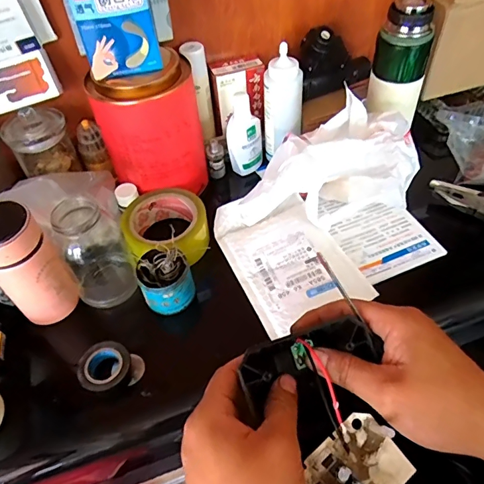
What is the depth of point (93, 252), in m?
0.438
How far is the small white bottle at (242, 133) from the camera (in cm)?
60.6
